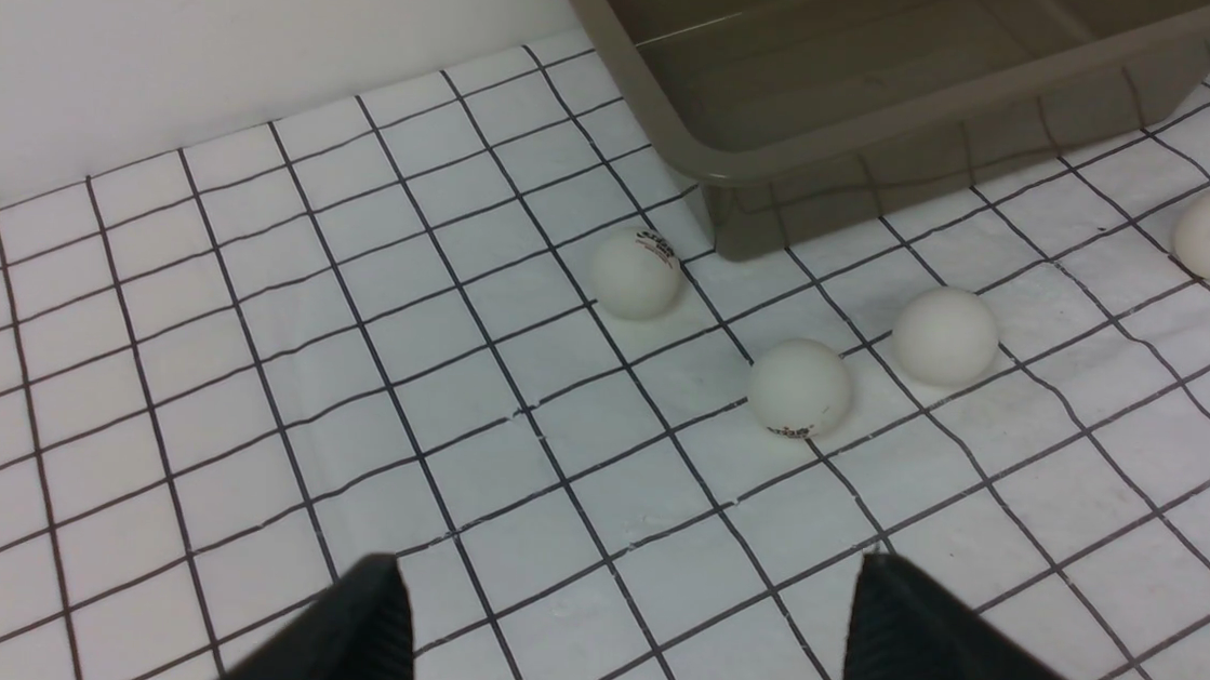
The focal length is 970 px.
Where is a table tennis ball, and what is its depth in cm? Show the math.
Position in the image: (798, 384)
Endpoints: (749, 389), (851, 389)
Span in pixels = 851 - 749 = 102 px
Physical span ≈ 4.0 cm
Distance = focal length * physical span / span in pixels = 970 * 4.0 / 102 = 38.0 cm
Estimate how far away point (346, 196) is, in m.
0.493
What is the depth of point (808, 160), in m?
0.362
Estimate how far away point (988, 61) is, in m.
0.518
